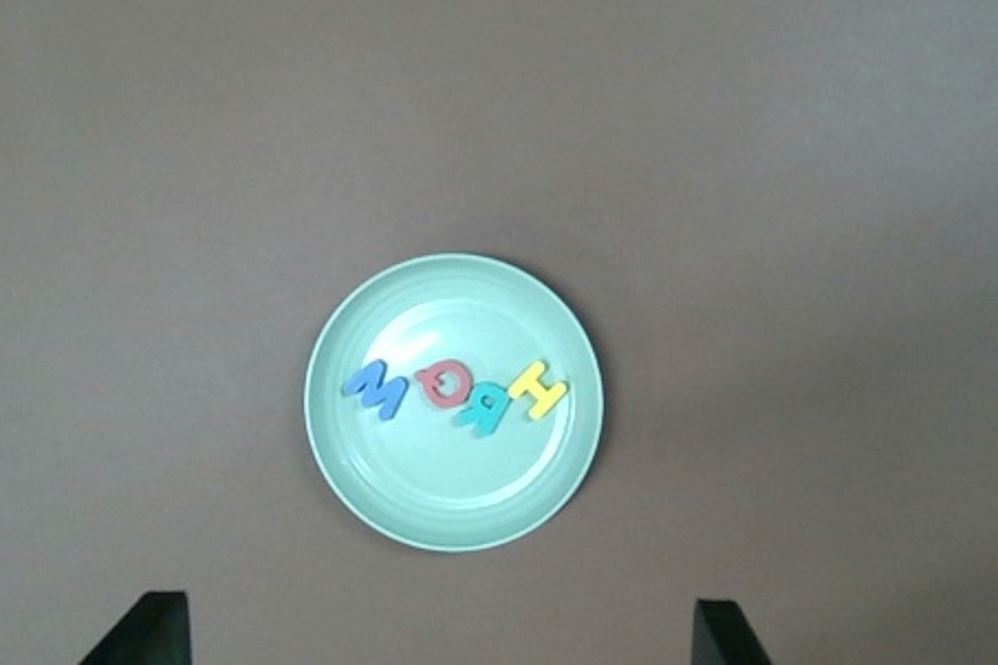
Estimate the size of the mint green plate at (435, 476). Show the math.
Physical span ~ 20.0 cm
Edge pixels: (305, 401), (602, 401)
Span in pixels = 602 - 305 = 297 px
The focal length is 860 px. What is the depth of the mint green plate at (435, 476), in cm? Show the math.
Distance from the camera = focal length * physical span / span in pixels = 860 * 20.0 / 297 = 57.9 cm
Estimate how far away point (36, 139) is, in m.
0.602
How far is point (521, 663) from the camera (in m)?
0.596
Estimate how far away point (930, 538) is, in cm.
58.3
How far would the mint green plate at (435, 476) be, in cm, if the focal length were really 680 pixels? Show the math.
Distance from the camera = focal length * physical span / span in pixels = 680 * 20.0 / 297 = 45.8 cm
